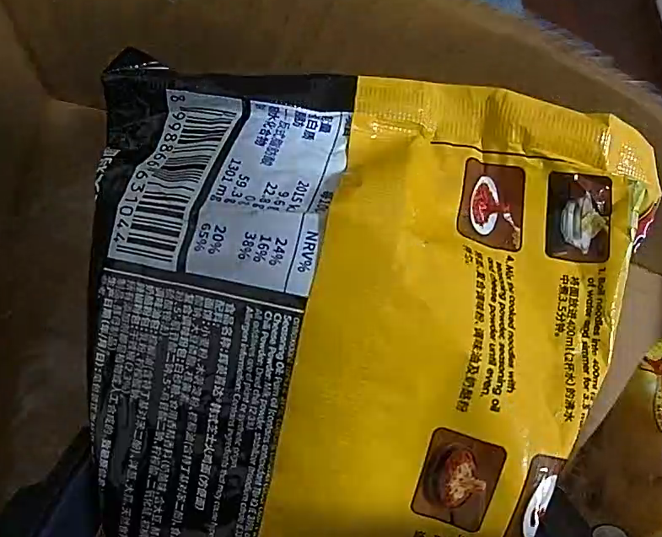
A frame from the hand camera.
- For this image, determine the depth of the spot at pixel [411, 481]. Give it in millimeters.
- Approximately 85 millimetres.
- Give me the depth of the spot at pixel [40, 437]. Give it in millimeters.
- Approximately 150 millimetres.
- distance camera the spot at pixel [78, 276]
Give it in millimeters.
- Approximately 159 millimetres.
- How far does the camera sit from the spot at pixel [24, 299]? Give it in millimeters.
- Approximately 152 millimetres.
